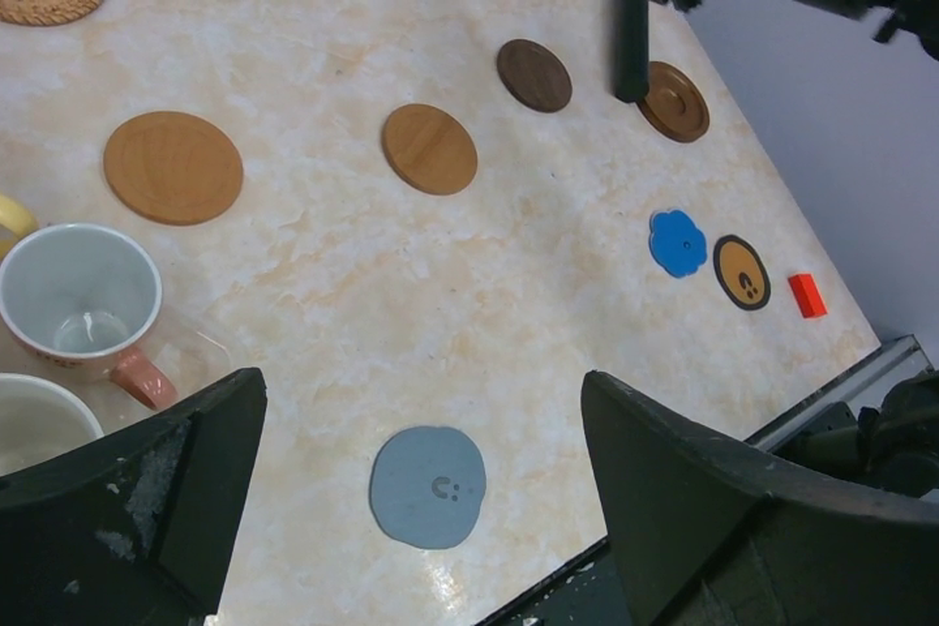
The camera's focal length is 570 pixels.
To set a sponge in the opposite half of the image from the pink handle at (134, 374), should the robot put it in the right or left half?
Right.
To move the pink handle off the picture by the shortest route, should it be slid right or left?
Left.
